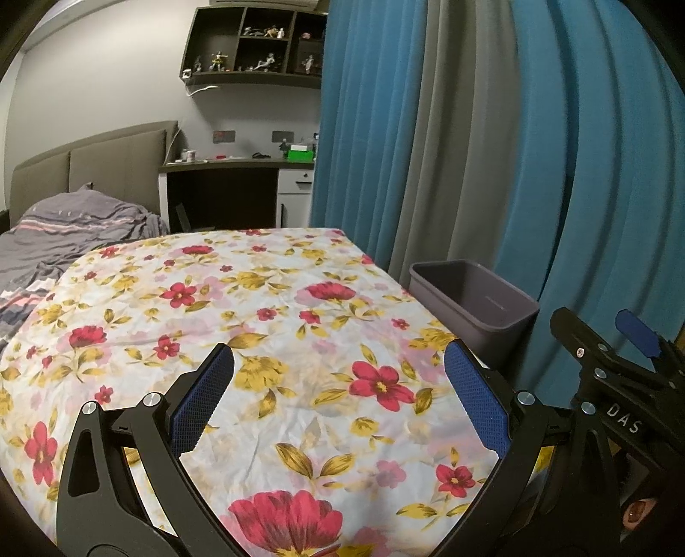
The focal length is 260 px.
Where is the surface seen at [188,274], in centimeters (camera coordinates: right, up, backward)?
(-30.1, -0.3, -45.6)

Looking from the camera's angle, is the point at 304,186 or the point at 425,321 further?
the point at 304,186

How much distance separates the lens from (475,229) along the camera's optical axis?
22.40 inches

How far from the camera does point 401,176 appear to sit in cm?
70.7

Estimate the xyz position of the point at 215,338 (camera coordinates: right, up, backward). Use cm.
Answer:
(-16.8, -8.8, -31.7)

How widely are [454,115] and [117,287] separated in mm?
855

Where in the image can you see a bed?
(63, 239)

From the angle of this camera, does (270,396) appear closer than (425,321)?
Yes

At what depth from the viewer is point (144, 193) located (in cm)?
129.7

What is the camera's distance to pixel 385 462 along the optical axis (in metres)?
0.194

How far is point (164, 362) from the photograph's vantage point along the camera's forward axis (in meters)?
0.257

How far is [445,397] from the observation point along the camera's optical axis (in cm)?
27.0

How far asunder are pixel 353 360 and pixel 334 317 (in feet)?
0.310

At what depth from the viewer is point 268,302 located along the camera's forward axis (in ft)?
1.363

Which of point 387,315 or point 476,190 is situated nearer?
point 387,315

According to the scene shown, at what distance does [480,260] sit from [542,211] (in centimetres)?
21.9

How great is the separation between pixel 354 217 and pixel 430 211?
44.5 cm

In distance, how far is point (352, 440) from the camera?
215mm
